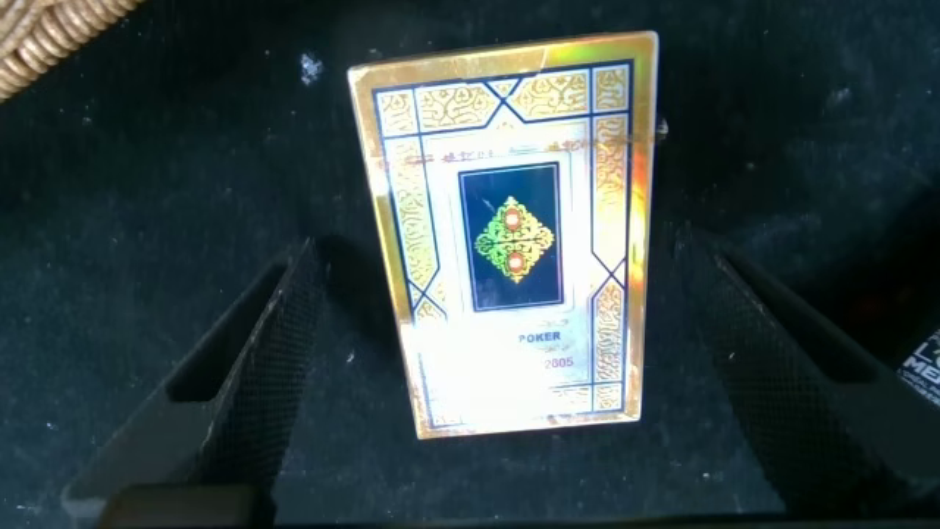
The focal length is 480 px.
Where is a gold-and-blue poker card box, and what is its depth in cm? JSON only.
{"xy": [507, 131], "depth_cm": 9.6}
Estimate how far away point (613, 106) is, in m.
0.095
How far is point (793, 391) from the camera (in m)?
0.075
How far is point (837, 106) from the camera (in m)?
0.112
